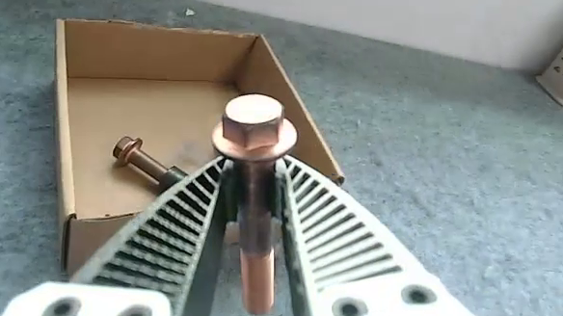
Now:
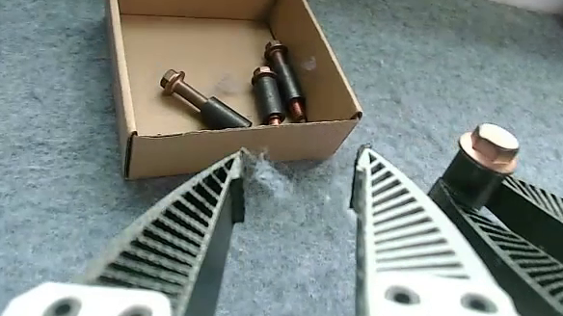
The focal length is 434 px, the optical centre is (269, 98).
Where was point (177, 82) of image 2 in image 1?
[133, 150]
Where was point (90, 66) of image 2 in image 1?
[31, 137]
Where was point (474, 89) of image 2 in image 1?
[455, 147]
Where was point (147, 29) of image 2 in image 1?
[101, 93]
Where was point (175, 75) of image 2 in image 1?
[131, 143]
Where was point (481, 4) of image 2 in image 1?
[450, 61]
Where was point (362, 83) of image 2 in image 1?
[340, 145]
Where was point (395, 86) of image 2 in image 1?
[374, 146]
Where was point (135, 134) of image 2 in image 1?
[74, 217]
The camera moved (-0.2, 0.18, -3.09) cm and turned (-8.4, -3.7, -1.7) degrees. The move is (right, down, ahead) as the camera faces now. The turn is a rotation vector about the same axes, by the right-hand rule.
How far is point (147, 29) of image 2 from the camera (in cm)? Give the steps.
In image 1: (101, 93)
Lens distortion: small
Corrected for the turn = (101, 93) rotated by (8.4, 3.7, 1.7) degrees = (132, 25)
Parallax in x = 132 − 147 = -15 px
Pixels from centre = 132 − 269 = -137 px
Depth = (focal length × move right − pixels from centre × move ahead) / parallax = (434 × (-0.2) − (-137) × (-3.09)) / (-15) = (-86.8 − 423.33) / (-15) = -510.13 / (-15) = 34.0 cm
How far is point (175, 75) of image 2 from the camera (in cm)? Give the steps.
In image 1: (131, 143)
Lens distortion: small
Corrected for the turn = (131, 143) rotated by (8.4, 3.7, 1.7) degrees = (161, 75)
Parallax in x = 161 − 175 = -14 px
Pixels from centre = 161 − 269 = -108 px
Depth = (focal length × move right − pixels from centre × move ahead) / parallax = (434 × (-0.2) − (-108) × (-3.09)) / (-14) = (-86.8 − 333.72) / (-14) = -420.52 / (-14) = 30.0 cm
